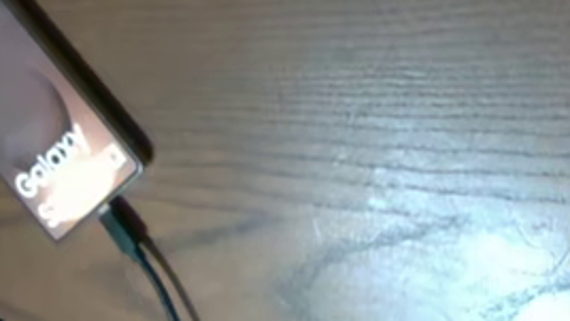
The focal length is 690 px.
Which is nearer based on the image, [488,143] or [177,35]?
[488,143]

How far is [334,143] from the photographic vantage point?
0.292m

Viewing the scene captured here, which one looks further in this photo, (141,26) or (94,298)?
(94,298)

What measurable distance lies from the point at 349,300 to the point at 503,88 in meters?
0.120

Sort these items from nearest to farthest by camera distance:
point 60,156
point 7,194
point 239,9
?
point 239,9
point 60,156
point 7,194

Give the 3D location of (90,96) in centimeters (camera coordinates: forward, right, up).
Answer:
(32.1, -8.9, 3.0)

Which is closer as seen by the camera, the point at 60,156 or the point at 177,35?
the point at 177,35

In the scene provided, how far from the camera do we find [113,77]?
320 mm

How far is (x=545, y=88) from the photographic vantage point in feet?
0.832

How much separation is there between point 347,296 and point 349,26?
0.404 ft

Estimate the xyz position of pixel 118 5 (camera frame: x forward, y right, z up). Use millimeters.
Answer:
(306, -74, 69)

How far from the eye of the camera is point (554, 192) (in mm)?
266

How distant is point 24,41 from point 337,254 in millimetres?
174

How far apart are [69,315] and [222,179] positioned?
0.429ft

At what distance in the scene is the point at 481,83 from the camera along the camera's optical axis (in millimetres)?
261

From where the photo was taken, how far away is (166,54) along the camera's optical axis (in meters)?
0.306

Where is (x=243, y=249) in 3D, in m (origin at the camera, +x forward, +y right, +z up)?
(0.328, -0.019, -0.041)

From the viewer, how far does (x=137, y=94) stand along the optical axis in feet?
1.046

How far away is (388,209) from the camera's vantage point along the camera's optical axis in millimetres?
294

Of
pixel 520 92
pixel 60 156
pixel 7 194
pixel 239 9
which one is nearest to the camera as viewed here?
pixel 520 92

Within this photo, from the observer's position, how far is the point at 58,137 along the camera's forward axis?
1.100 feet

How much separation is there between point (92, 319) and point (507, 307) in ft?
0.703

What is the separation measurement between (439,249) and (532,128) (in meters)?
0.066
